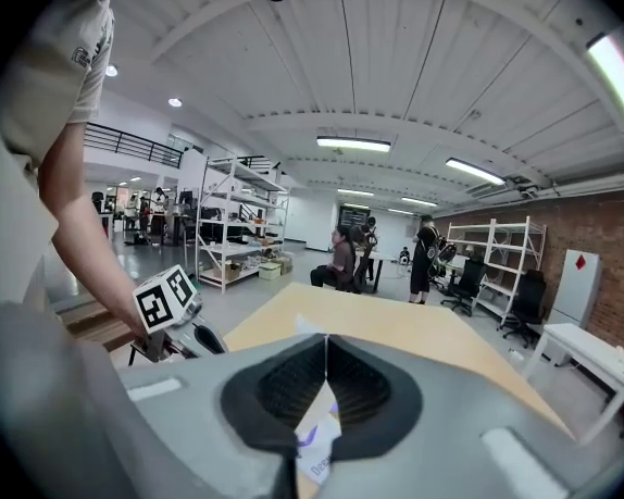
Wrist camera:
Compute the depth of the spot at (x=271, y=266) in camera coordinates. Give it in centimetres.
~335.7 cm
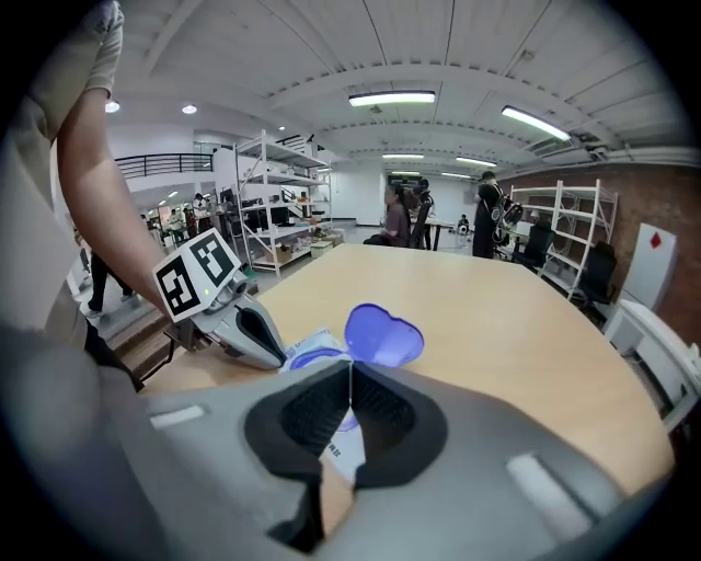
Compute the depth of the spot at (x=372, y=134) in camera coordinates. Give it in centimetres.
~353.1 cm
